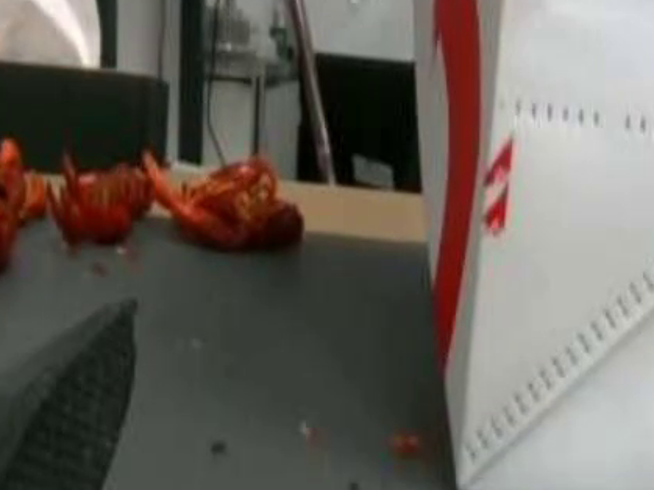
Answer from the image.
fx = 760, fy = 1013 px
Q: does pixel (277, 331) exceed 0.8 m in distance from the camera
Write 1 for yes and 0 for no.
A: 0
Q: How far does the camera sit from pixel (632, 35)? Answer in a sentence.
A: The camera depth at pixel (632, 35) is 0.226 m.
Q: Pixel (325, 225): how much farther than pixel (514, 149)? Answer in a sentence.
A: The depth gap between pixel (514, 149) and the farther pixel (325, 225) is 0.413 m.
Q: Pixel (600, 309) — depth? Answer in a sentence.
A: Pixel (600, 309) is at a depth of 0.235 m.
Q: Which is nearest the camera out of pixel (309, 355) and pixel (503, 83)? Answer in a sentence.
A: Of pixel (309, 355) and pixel (503, 83), the lower depth value goes to pixel (503, 83).
